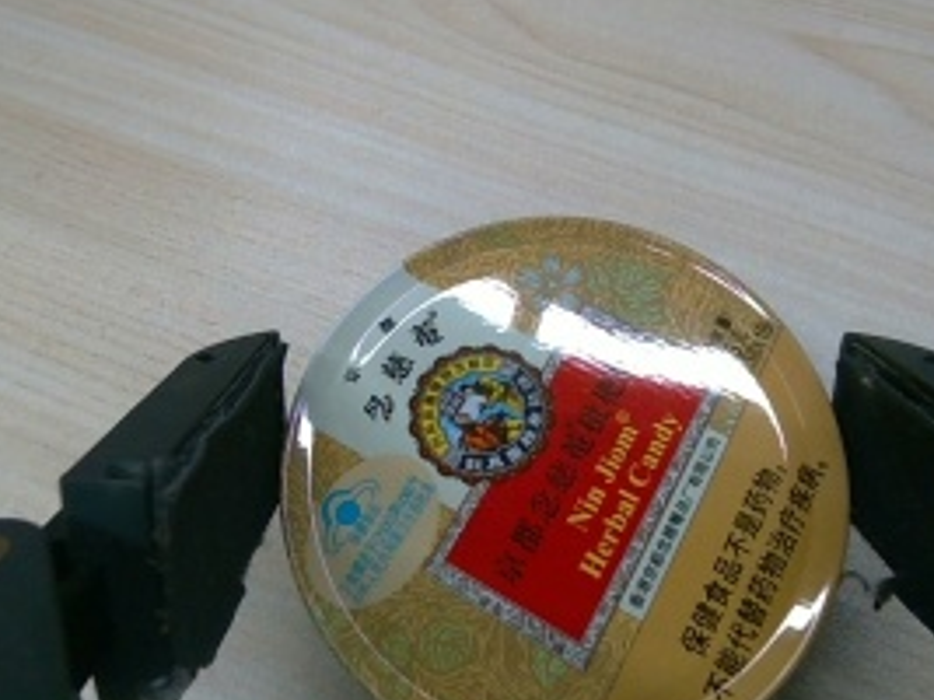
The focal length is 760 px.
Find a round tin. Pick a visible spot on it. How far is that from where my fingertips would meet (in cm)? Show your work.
Where the fingertips would meet: at (548, 386), depth ≈ 11.2 cm
Round tin: at (568, 519), depth ≈ 9.0 cm
Forward = object depth − fingertip depth = 9.0 − 11.2 = -2.2 cm
Right of the fingertips ≈ 0.1 cm
Down from the fingertips ≈ 1.4 cm
Straight-line distance = √(forward² + right² + down²) = √((-2.2)² + 0.1² + 1.4²) = 2.6 cm
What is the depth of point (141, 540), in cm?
6.3
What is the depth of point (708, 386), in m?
0.096
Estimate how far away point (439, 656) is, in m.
0.085
